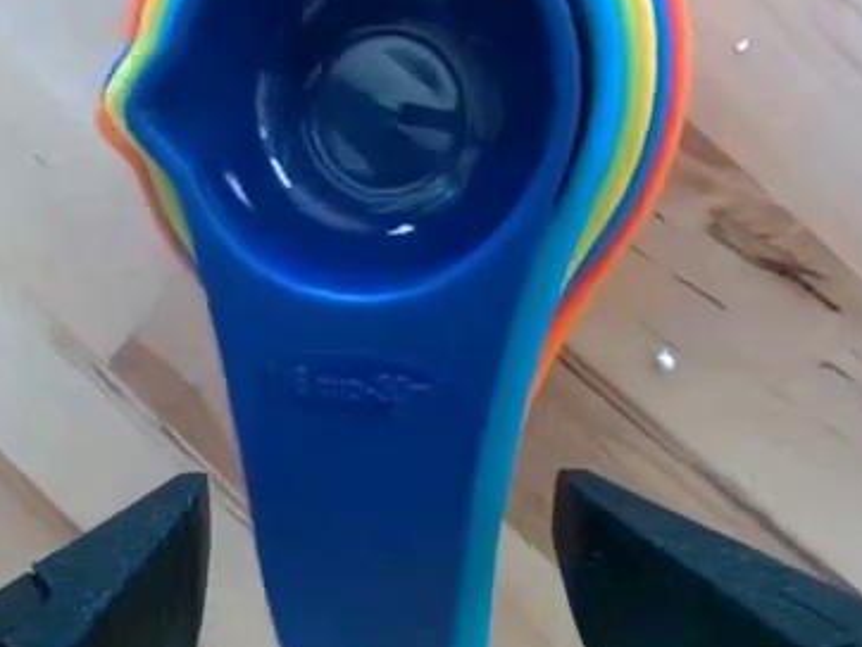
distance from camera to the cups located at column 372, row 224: 0.11 meters
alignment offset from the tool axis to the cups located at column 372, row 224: left 0.00 meters, then up 0.04 meters
